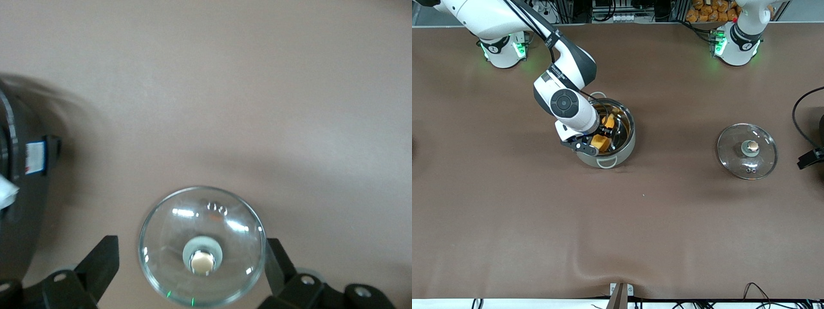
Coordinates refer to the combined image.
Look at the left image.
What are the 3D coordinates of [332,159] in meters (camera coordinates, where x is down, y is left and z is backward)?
(0.004, -0.232, -0.464)

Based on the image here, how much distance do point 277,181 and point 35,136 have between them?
40.1 centimetres

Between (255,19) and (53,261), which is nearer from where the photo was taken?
(255,19)

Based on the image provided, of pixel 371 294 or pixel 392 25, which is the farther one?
pixel 392 25

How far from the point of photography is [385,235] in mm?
483

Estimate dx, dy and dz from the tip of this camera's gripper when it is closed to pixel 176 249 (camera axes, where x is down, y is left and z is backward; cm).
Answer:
(11.3, 5.1, -31.0)

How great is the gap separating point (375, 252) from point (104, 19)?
665 millimetres

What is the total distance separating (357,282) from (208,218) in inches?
12.75

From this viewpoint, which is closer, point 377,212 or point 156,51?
point 156,51

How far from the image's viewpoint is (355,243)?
483 mm

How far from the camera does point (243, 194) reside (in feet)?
1.533

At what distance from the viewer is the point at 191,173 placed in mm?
460

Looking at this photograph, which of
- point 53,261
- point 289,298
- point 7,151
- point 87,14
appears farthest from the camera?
point 53,261

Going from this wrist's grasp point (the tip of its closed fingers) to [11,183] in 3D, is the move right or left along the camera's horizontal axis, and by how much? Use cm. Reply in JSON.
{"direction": "left", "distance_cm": 23.6}

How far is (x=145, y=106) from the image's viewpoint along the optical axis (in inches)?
17.53

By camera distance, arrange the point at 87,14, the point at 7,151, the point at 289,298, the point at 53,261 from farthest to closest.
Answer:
the point at 53,261 → the point at 87,14 → the point at 7,151 → the point at 289,298

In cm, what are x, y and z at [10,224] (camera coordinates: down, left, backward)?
(9.0, 26.3, -32.9)

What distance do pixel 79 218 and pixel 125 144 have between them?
0.549ft

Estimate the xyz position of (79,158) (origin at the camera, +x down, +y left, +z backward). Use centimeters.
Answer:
(0.3, 23.3, -45.2)

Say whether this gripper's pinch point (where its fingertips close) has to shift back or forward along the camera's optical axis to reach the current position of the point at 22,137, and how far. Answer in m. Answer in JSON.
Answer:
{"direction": "forward", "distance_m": 0.156}

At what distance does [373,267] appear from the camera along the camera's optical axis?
0.489 meters

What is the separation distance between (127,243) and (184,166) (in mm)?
183

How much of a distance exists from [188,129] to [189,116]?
23mm

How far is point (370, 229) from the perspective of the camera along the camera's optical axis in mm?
480

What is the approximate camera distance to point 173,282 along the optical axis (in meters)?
0.482

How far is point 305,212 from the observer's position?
1.555 feet

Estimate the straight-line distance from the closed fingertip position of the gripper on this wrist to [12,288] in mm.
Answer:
95
